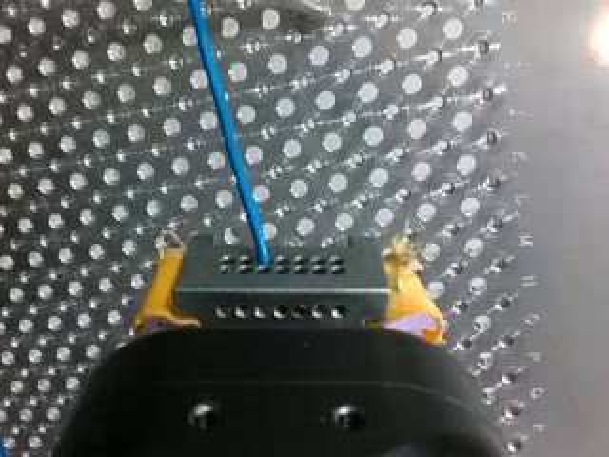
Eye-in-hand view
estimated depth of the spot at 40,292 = 33.6 centimetres
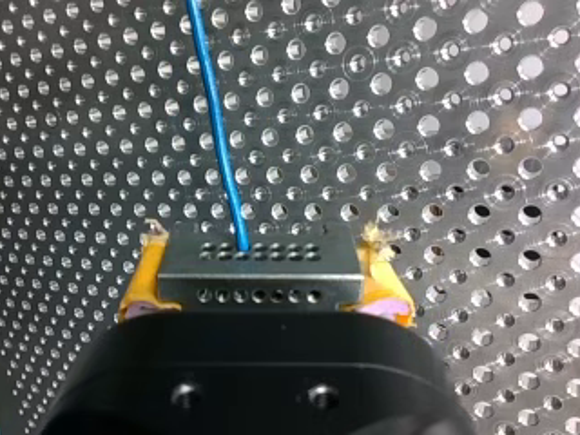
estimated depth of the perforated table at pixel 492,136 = 23.5 centimetres
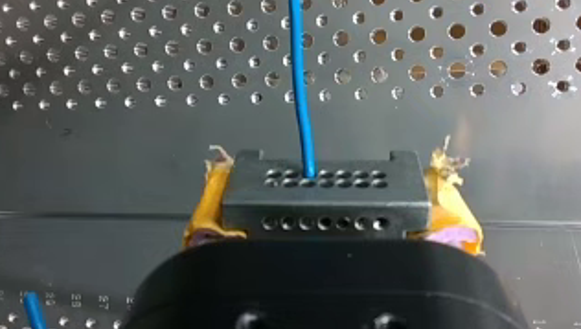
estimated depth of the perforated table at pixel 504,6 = 26.8 centimetres
